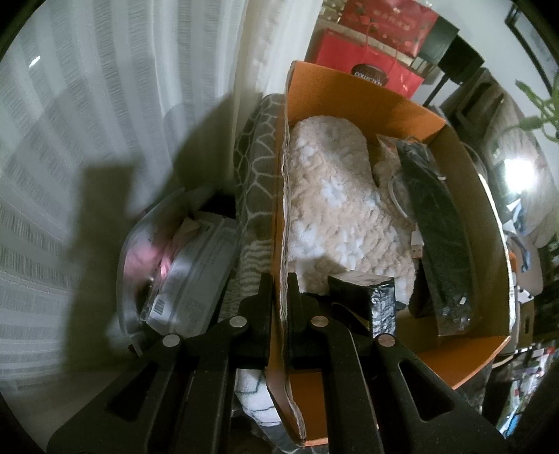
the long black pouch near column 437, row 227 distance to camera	0.171 metres.
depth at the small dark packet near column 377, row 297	0.109 metres.
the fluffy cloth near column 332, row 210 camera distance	0.173 metres.
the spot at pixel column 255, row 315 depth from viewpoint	0.086 metres.
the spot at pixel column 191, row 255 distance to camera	0.453 metres.
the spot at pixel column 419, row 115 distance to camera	0.217 metres.
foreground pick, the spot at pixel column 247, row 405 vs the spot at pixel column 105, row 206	The spot at pixel column 247, row 405.
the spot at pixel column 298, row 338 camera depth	0.074 metres.
